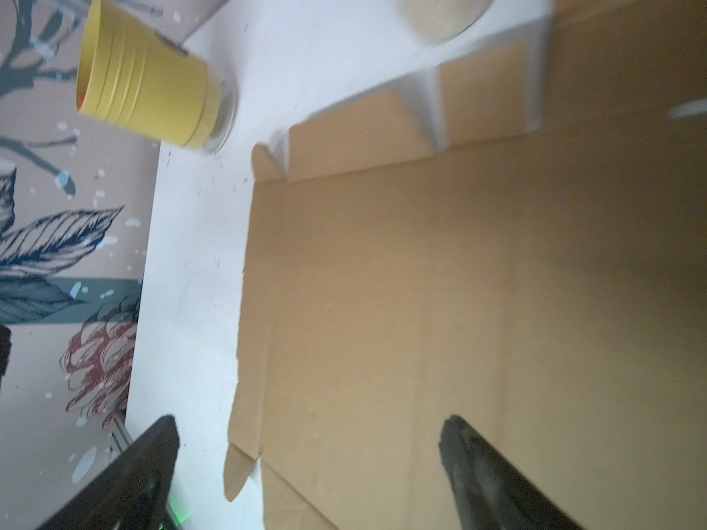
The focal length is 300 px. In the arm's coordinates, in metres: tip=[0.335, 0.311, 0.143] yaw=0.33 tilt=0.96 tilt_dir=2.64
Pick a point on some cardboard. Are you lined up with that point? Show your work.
Cardboard: pixel (504, 282)
Spot straight below the gripper: (452, 375)
Error right in the picture ~ 0.034 m
Error up in the picture ~ 0.052 m
Picture right, in the arm's axes = (cos(yaw), sin(yaw)) = (cos(0.33), sin(0.33)) = (0.946, 0.324)
Picture up, in the arm's axes = (-sin(yaw), cos(yaw)) = (-0.324, 0.946)
Move = error right * picture right + error up * picture up = 0.034 * (0.946, 0.324) + 0.052 * (-0.324, 0.946) = (0.015, 0.060) m
Target = tip + move = (0.335, 0.311) + (0.015, 0.060) = (0.350, 0.371) m
Length of the move = sqrt(0.015**2 + 0.060**2) = 0.062 m
Lined up (within 0.02 m)? 0.062 >= 0.02, so no
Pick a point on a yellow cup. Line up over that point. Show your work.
Yellow cup: pixel (145, 87)
Spot straight below the gripper: (452, 375)
Error right in the picture ~ -0.254 m
Error up in the picture ~ 0.264 m
Picture right, in the arm's axes = (cos(yaw), sin(yaw)) = (cos(0.33), sin(0.33)) = (0.946, 0.324)
Picture up, in the arm's axes = (-sin(yaw), cos(yaw)) = (-0.324, 0.946)
Move = error right * picture right + error up * picture up = -0.254 * (0.946, 0.324) + 0.264 * (-0.324, 0.946) = (-0.326, 0.167) m
Target = tip + move = (0.335, 0.311) + (-0.326, 0.167) = (0.009, 0.478) m
Length of the move = sqrt((-0.326)**2 + 0.167**2) = 0.366 m
Already lined up (within 0.02 m)? 0.366 >= 0.02, so no
